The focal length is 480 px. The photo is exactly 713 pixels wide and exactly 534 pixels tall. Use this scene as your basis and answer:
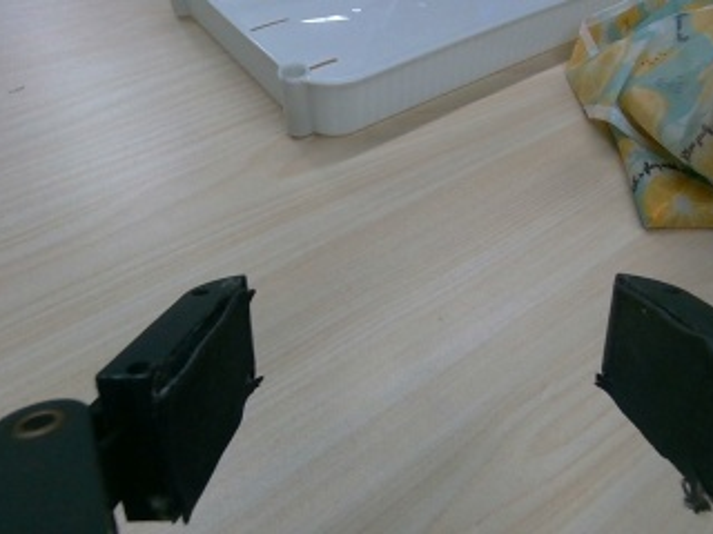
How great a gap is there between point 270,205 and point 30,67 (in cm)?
20.0

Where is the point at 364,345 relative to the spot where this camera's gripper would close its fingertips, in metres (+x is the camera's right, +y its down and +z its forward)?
(-0.015, 0.025, 0.081)

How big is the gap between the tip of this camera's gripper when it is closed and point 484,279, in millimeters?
109

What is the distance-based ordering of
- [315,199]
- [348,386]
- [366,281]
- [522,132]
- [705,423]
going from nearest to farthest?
[705,423] → [348,386] → [366,281] → [315,199] → [522,132]

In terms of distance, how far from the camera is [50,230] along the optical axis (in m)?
0.229

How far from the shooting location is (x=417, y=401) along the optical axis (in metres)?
0.178

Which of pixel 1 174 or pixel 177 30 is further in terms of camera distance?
pixel 177 30

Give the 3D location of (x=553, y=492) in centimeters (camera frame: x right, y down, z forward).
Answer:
(6.7, 7.6, 15.8)

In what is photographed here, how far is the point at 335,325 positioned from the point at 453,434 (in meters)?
0.063

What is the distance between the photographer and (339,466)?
0.538ft

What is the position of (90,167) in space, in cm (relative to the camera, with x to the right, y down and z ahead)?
(-13.6, -5.1, 25.5)

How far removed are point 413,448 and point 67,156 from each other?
0.748 feet

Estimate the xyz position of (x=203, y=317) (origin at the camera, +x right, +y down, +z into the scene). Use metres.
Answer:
(-0.025, 0.008, 0.082)

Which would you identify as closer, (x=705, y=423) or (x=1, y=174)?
(x=705, y=423)

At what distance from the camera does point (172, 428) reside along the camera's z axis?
0.224 ft

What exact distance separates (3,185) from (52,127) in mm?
48

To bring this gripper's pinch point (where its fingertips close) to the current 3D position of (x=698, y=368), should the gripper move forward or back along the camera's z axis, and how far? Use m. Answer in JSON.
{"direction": "back", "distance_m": 0.042}

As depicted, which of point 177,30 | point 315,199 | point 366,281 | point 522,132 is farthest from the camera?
point 177,30

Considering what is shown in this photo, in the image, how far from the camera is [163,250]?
22.2 centimetres

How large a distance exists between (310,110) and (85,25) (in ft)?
0.676

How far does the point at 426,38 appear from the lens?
339 mm

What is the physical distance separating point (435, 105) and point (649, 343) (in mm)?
242

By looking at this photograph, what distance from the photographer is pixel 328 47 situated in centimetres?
32.6

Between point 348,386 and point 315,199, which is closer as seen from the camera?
point 348,386

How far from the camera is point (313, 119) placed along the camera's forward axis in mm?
261

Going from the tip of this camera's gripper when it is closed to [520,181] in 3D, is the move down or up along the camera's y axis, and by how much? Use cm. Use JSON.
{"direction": "up", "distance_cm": 5.2}

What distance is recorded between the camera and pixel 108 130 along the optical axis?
0.275 metres
